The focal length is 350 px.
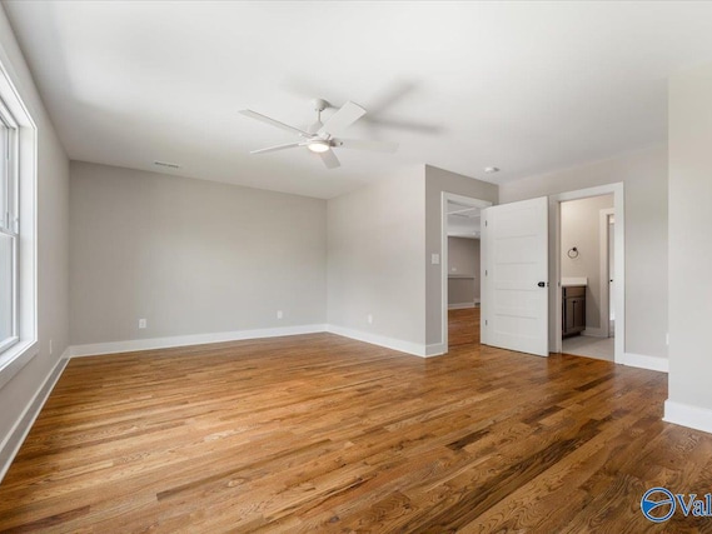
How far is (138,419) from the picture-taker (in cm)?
250

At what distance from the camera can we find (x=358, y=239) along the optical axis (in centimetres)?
556

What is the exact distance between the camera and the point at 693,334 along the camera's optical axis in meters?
2.19

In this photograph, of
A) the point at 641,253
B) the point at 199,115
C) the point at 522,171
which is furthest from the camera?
the point at 522,171

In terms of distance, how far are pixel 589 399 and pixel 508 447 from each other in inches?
49.1

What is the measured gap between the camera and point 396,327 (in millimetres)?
4738

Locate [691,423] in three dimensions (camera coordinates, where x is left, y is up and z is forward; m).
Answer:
(-2.22, -1.03, 2.19)

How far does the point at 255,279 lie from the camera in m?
5.65

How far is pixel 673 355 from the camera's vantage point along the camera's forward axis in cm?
228

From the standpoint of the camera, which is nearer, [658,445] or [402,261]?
[658,445]

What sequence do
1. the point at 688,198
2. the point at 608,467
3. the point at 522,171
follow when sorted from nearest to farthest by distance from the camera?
the point at 608,467 → the point at 688,198 → the point at 522,171

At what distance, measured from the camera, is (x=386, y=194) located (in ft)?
16.3

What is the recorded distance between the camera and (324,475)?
69.2 inches

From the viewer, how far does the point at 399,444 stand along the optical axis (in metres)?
2.05

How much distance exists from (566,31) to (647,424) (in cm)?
254

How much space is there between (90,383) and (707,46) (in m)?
5.34

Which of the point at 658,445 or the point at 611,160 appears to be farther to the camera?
the point at 611,160

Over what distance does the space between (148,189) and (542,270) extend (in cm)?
534

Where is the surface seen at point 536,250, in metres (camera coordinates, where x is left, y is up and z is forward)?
(-2.32, 0.21, 4.33)

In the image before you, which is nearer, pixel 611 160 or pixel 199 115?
pixel 199 115

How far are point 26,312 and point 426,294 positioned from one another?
3659mm

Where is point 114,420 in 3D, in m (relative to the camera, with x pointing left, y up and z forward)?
(1.67, -1.07, 2.48)

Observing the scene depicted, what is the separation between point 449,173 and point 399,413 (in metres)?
3.26
